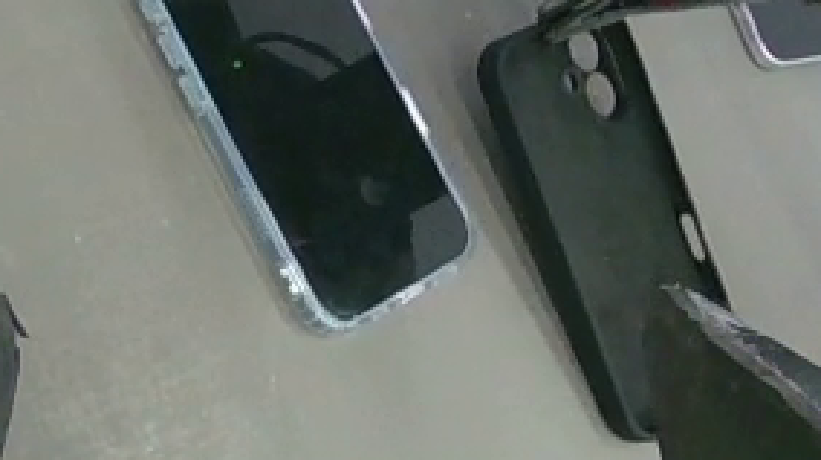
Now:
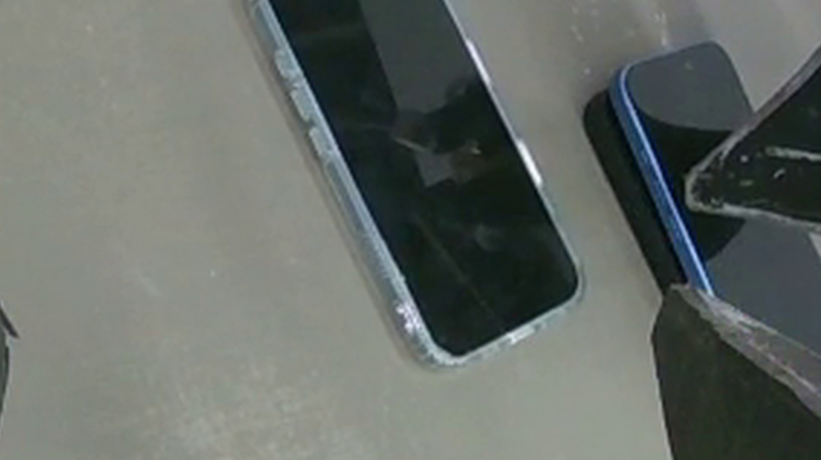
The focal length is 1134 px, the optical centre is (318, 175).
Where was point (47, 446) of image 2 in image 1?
out of view
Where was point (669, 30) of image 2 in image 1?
out of view
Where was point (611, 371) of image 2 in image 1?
[503, 329]
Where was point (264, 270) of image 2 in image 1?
[134, 234]
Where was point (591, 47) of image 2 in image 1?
out of view
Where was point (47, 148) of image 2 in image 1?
out of view
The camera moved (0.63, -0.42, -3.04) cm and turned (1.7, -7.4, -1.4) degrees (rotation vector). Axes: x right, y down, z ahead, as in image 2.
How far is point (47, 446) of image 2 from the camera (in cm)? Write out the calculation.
Same point in image 1: out of view, so can't triangulate
Estimated depth ≈ 31.4 cm
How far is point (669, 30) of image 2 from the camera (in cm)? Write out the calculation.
Same point in image 1: out of view, so can't triangulate
Estimated depth ≈ 47.5 cm
